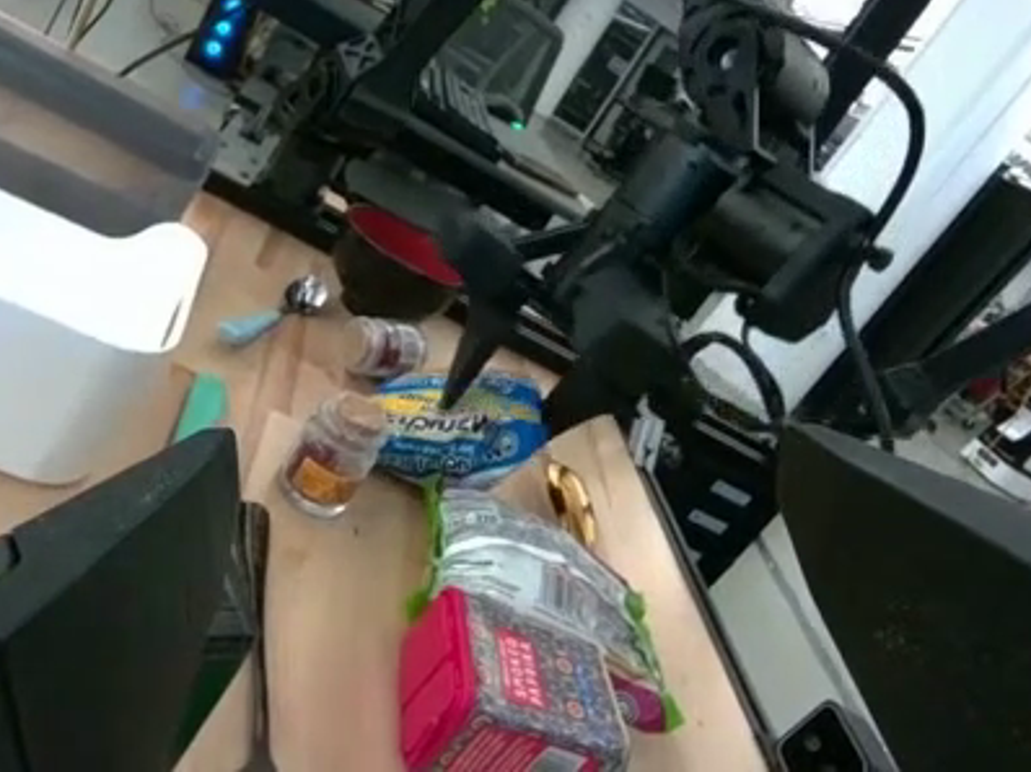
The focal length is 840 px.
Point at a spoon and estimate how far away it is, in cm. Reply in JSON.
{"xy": [304, 294], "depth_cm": 62.8}
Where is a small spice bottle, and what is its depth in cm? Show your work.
Location: (343, 433)
Endpoints: (305, 511), (362, 397)
Size in the image = √((362 − 305)² + (511 − 397)²) = 127 px
Real size ≈ 6.5 cm
Depth = focal length × real size ÷ size in the image = 840 × 6.5 ÷ 127 = 43.0 cm
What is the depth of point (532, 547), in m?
0.423
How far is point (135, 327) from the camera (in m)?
0.443
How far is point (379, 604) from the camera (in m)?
0.404
